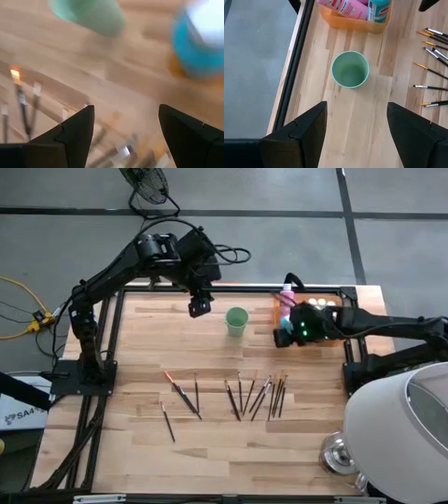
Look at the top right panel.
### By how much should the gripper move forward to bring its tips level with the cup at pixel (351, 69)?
31 cm

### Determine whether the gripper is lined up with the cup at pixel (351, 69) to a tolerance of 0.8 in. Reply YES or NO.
NO

